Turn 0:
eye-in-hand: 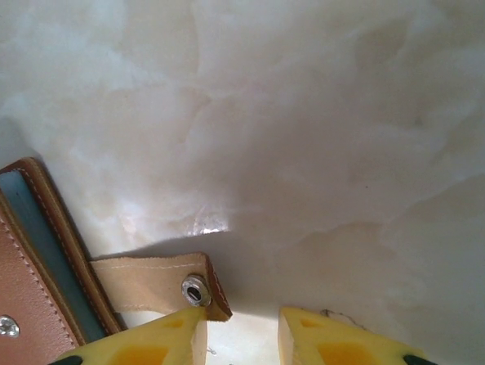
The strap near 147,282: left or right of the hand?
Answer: left
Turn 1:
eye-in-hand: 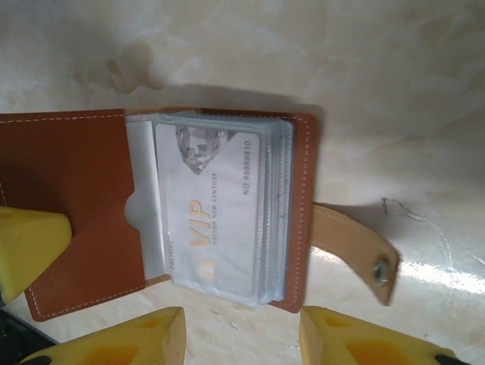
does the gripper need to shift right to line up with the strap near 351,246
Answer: yes
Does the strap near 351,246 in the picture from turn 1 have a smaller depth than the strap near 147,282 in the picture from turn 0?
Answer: no
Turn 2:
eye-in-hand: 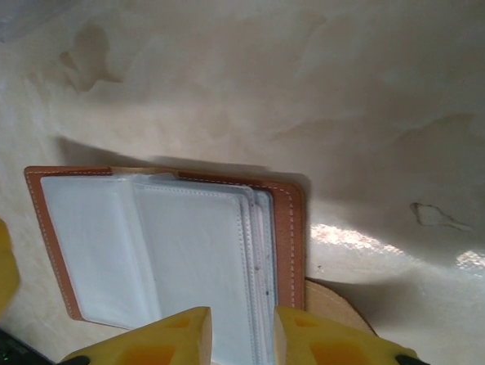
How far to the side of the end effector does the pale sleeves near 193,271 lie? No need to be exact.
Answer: left by 2 cm
